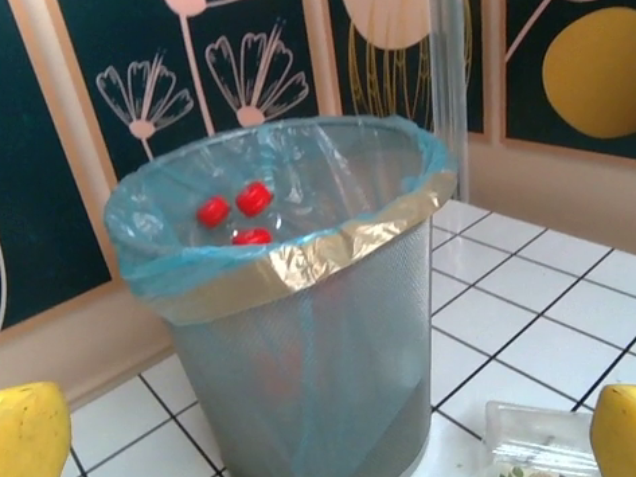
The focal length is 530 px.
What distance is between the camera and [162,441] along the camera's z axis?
0.56 meters

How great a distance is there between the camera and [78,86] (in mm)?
561

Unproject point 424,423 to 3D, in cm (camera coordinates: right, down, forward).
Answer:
(9.3, 16.2, 47.1)

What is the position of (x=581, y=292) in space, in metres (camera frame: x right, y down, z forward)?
(0.336, 0.068, 0.675)

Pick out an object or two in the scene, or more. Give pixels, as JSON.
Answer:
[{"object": "light-blue bag", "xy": [163, 234]}]

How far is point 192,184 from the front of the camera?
1.626 ft

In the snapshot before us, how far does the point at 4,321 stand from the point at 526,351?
58.0 centimetres

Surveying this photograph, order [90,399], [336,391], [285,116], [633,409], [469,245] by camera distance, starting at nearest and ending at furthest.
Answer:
[633,409]
[336,391]
[90,399]
[285,116]
[469,245]

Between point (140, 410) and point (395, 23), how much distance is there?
0.66 meters

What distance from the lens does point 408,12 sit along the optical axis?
828 millimetres

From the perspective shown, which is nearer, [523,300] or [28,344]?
[28,344]

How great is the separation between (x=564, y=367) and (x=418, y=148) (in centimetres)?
31.4

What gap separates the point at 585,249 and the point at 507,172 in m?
0.21

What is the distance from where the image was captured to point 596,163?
30.83 inches

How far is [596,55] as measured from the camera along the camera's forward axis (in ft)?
2.36

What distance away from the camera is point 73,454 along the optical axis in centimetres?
56.5

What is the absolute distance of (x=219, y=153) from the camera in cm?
50.9

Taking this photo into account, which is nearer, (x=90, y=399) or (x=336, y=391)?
(x=336, y=391)
